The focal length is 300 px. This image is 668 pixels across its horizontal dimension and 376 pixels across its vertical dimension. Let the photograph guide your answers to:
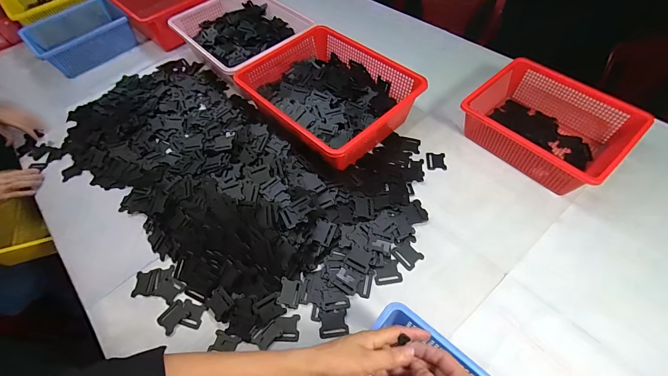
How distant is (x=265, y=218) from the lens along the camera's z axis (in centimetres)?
59.3

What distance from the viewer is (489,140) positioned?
711 millimetres

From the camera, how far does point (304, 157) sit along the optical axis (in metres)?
0.691

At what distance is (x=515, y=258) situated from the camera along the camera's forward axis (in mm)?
580

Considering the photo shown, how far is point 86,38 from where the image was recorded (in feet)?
3.485

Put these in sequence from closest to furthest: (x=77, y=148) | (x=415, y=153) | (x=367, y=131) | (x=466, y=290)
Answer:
(x=466, y=290)
(x=367, y=131)
(x=415, y=153)
(x=77, y=148)

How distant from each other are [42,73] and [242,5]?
2.766 feet

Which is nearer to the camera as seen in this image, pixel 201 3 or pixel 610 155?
pixel 610 155

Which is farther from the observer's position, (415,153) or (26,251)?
(26,251)

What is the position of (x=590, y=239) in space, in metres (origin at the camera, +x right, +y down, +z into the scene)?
(0.510, 0.103, 0.601)

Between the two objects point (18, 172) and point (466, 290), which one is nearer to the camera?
point (466, 290)

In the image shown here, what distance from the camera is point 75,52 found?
1.056 m

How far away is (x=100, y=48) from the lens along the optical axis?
109.0 cm

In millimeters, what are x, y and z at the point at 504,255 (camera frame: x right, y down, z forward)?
(329, 130, 586)

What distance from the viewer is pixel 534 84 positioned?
29.82 inches

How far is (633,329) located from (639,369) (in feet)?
0.200

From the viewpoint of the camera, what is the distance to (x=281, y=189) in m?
0.625

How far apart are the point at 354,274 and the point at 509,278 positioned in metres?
0.288

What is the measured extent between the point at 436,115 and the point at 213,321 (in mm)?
694

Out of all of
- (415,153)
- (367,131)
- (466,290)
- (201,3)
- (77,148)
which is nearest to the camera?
(466,290)

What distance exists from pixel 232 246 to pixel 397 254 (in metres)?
0.324

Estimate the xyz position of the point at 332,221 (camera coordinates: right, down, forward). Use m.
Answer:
(-0.004, 0.069, 0.618)

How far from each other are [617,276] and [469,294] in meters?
0.272
